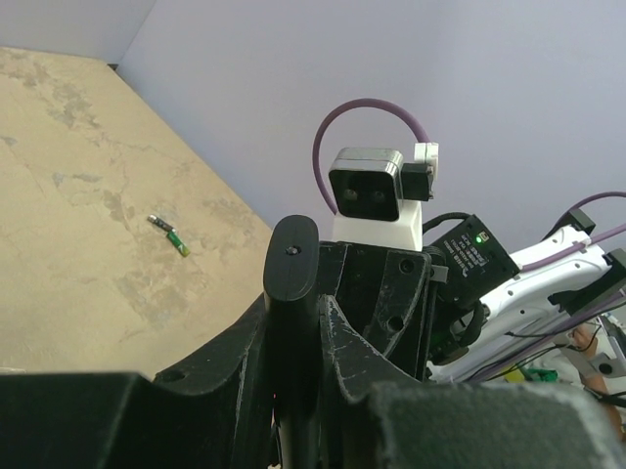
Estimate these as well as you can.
Input: Would you say the surface at (63,234) sits under 0.27 metres away from the camera?
Output: no
Input: Would you say the surface at (494,186) sits under 1 metre away from the camera?
Output: yes
Input: Would you say the surface at (322,147) sits under 2 metres away from the camera?
Output: yes
Input: Would you say the surface at (121,67) sits under 1 metre away from the camera?
Output: yes
Input: Would you say the surface at (27,409) sits under 0.015 metres away from the camera?
Output: no
Input: Would you say the surface at (446,198) sits under 1 metre away from the camera?
Output: yes
